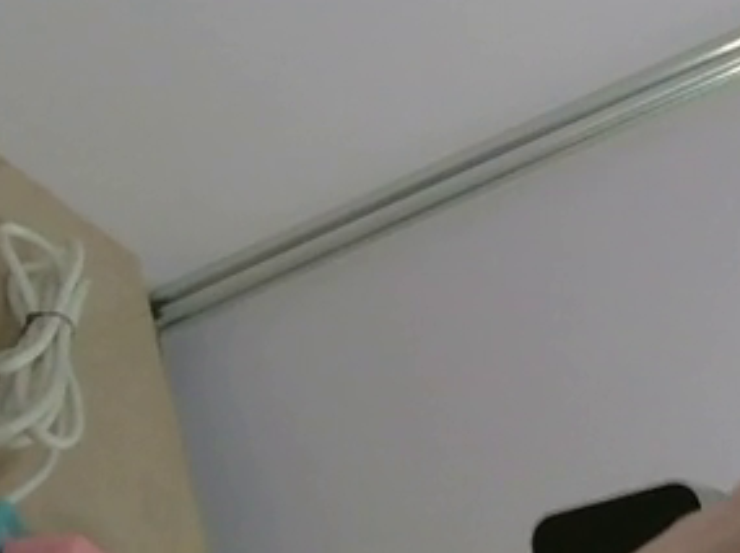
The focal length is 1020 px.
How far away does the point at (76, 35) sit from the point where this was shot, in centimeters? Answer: ~68 cm.
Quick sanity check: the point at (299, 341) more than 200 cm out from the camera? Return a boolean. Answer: False
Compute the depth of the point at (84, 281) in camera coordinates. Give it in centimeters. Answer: ~68 cm.
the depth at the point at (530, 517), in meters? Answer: ~0.76 m.
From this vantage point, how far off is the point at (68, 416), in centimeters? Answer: ~60 cm.
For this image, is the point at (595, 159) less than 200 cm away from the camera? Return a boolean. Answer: True
